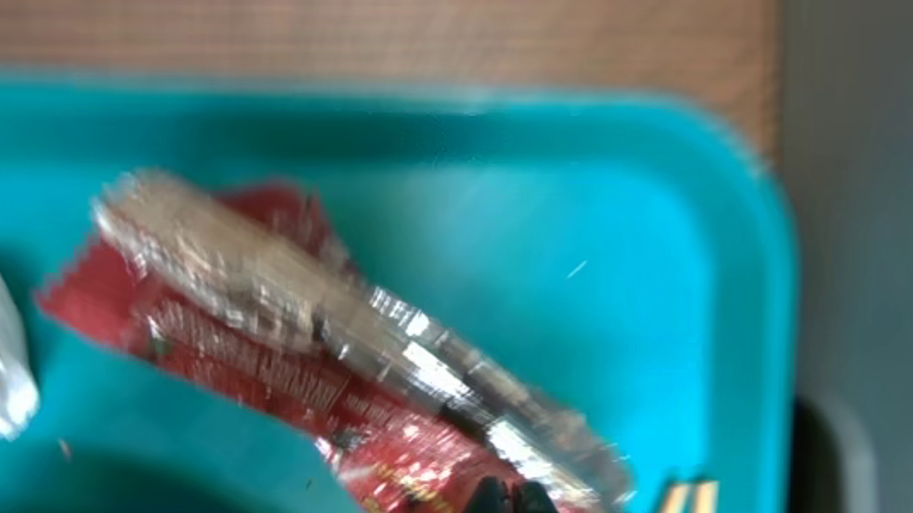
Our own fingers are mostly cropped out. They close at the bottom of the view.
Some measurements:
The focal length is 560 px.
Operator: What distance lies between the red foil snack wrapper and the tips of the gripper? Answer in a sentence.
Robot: That's about 1.1 inches.
